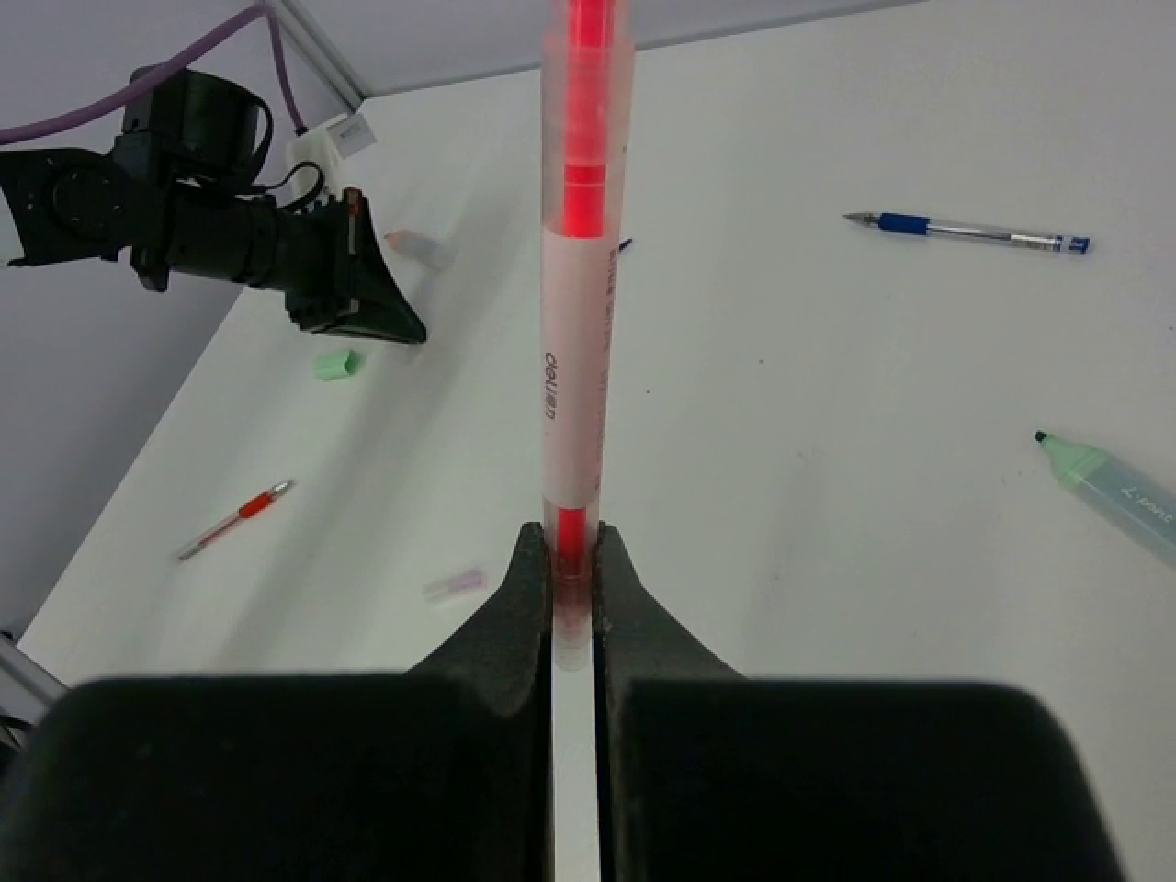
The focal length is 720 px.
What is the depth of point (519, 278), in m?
0.587
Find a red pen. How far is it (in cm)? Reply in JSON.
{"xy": [263, 500], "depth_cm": 59.2}
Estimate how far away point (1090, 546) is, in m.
0.320
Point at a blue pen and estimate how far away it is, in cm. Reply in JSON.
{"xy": [908, 225], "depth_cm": 43.7}
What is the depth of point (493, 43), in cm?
76.2
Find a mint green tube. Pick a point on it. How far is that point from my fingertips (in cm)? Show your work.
Where the fingertips would meet: at (575, 543), depth: about 14.9 cm
Mint green tube: at (1108, 486), depth: about 31.8 cm
Ahead = object depth - fingertip depth = 31.8 - 14.9 = 16.9 cm
Right of the fingertips: about 23.7 cm
Down from the fingertips: about -0.1 cm
Total distance = sqrt(ahead^2 + right^2 + down^2) = sqrt(16.9^2 + 23.7^2 + (-0.1)^2) = 29.1 cm
